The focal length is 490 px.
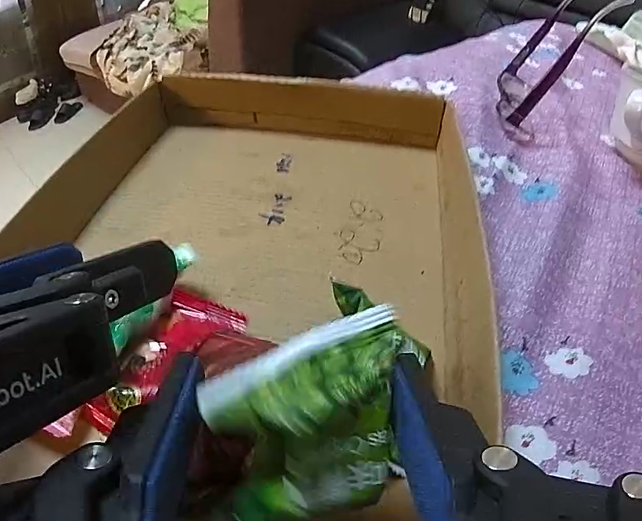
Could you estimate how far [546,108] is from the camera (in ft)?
1.208

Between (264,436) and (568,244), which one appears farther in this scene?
(568,244)

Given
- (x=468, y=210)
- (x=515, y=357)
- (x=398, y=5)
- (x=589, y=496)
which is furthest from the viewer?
(x=398, y=5)

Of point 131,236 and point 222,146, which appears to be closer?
point 131,236

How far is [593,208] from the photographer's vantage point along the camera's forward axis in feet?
0.886

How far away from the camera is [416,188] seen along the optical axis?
28.1cm

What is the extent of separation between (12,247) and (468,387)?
207 millimetres

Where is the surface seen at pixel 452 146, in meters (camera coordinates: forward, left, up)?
(0.272, -0.078, 0.066)

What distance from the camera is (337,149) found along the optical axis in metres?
0.309

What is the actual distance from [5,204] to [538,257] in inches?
83.57

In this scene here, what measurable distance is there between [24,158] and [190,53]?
46.26 inches

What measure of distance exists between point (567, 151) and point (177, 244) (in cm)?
27.2

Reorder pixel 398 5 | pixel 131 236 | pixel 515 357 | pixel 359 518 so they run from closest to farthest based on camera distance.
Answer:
pixel 359 518 < pixel 515 357 < pixel 131 236 < pixel 398 5

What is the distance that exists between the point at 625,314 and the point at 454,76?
27.8 cm

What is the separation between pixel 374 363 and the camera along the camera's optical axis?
11.2 cm

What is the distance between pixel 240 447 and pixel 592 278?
0.196 m

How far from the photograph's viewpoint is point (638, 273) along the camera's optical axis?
0.223m

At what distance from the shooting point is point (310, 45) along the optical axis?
1314 mm

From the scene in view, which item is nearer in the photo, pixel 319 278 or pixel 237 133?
pixel 319 278

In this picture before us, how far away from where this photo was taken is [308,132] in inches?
12.71

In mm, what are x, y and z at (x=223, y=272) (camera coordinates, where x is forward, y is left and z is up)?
(222, 45, -6)

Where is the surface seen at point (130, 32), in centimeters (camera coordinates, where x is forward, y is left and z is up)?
(195.5, 88.2, 106.2)

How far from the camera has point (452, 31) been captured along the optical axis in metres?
1.417
